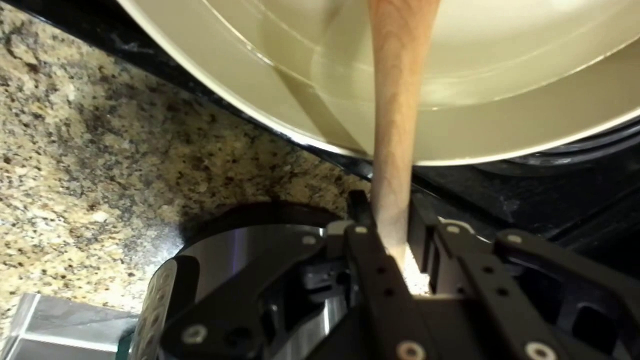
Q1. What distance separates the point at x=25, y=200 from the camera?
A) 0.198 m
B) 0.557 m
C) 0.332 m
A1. C)

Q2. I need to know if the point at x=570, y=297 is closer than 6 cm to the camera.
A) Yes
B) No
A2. B)

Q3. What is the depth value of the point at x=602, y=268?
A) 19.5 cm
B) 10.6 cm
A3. B)

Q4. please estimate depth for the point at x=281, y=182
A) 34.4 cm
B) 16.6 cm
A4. A)

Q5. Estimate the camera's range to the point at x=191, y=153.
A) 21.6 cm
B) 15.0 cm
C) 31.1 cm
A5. C)

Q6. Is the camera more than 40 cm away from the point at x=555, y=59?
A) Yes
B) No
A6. B)

